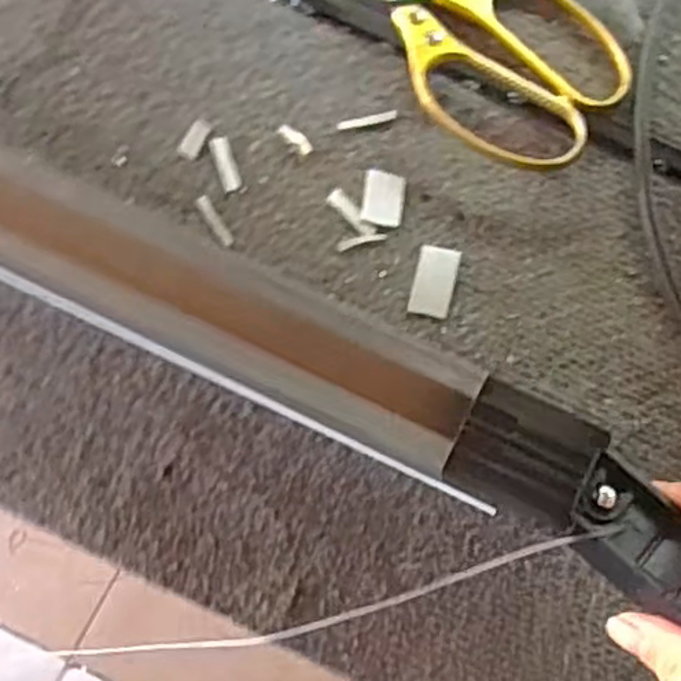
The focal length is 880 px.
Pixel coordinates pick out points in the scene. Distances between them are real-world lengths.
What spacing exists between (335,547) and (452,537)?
0.048m

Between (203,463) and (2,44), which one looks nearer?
(203,463)

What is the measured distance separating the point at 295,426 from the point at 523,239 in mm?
128

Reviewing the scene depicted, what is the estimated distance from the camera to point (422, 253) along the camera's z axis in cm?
38.3

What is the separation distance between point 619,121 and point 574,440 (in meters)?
0.178

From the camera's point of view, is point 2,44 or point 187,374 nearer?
point 187,374

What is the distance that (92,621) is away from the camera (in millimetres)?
1321

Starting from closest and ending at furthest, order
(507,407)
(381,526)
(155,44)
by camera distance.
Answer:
(507,407) → (381,526) → (155,44)

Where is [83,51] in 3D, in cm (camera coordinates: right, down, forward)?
(-11.2, -12.7, 41.7)

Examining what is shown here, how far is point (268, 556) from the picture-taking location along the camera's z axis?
0.360 meters

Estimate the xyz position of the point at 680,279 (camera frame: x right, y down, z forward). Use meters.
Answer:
(0.148, -0.027, 0.371)

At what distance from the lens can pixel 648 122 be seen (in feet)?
1.249

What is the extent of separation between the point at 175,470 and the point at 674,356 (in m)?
0.217

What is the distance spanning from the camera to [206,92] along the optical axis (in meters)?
0.406

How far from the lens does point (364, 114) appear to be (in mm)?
400

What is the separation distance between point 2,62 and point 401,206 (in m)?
0.188

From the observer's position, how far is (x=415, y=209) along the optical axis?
389 millimetres

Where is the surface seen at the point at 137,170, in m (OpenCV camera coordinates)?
(-0.086, -0.073, 0.402)

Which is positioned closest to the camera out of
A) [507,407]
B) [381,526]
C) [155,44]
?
[507,407]

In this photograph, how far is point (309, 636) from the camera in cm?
35.2

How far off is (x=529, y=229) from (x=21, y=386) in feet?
0.742

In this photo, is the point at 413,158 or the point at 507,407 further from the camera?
the point at 413,158

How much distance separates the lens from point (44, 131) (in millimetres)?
406
